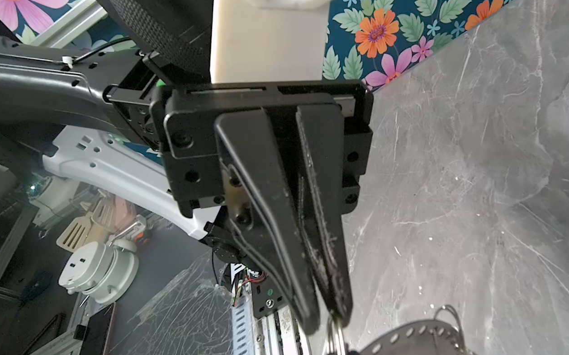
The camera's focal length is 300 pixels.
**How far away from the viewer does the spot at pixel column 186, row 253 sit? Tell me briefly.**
Depth: 709 millimetres.

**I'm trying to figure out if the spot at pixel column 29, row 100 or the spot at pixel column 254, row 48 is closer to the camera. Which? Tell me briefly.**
The spot at pixel column 254, row 48.

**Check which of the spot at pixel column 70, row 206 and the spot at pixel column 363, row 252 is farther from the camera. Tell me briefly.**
Probably the spot at pixel column 70, row 206.

